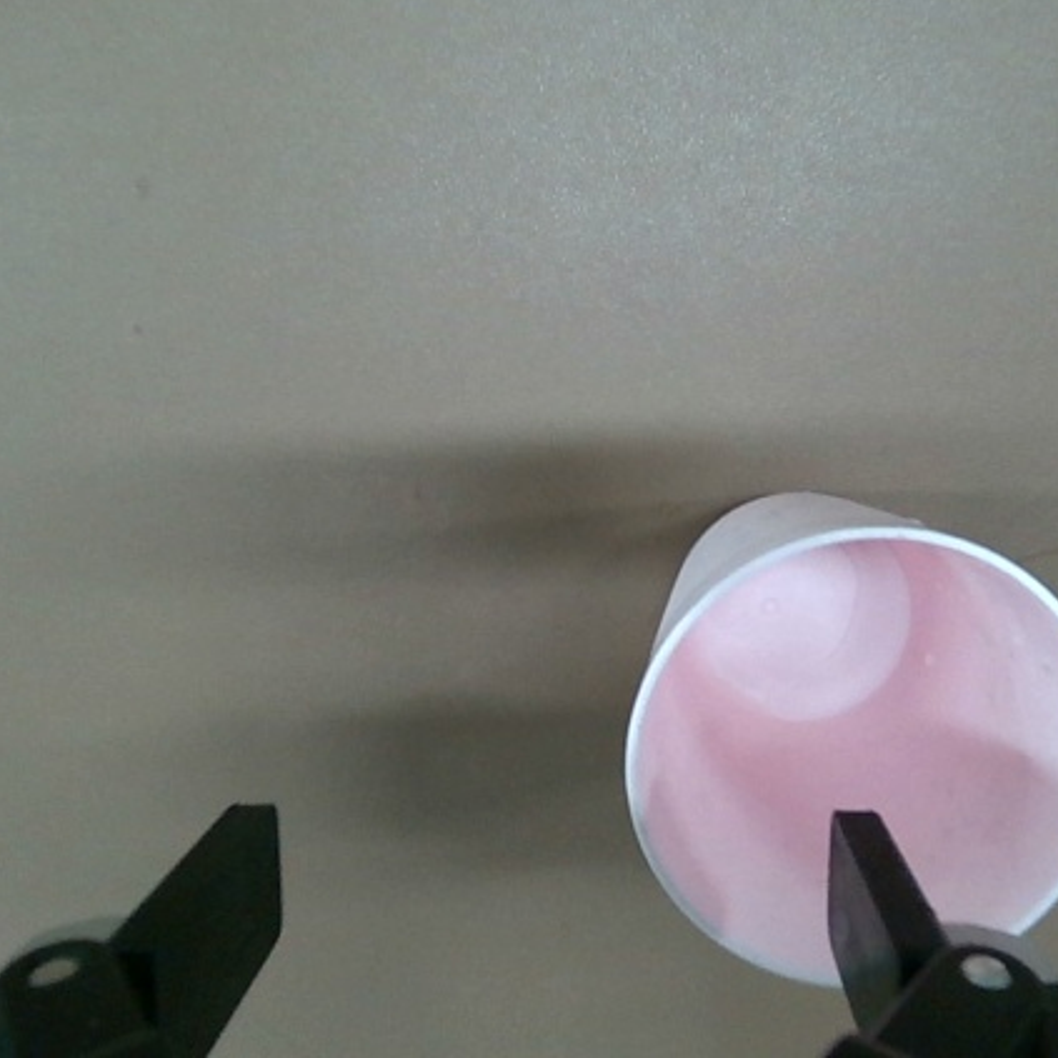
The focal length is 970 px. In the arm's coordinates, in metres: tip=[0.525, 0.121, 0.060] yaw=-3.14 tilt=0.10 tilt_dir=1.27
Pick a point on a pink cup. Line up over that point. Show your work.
Pink cup: at (851, 659)
Spot straight below the gripper: (583, 674)
Error right in the image: about 0.063 m
Error up in the image: about 0.005 m
Image right, in the arm's axes = (cos(yaw), sin(yaw)) = (cos(-3.14), sin(-3.14)) = (-1.000, -0.002)
Image up, in the arm's axes = (-sin(yaw), cos(yaw)) = (0.002, -1.000)
Move = error right * image right + error up * image up = 0.063 * (-1.000, -0.002) + 0.005 * (0.002, -1.000) = (-0.063, -0.005) m
New position = tip + move = (0.525, 0.121) + (-0.063, -0.005) = (0.462, 0.116) m
Length of the move = sqrt((-0.063)^2 + (-0.005)^2) = 0.063 m
Lined up before moving (within 0.02 m)? 0.063 >= 0.02, so no
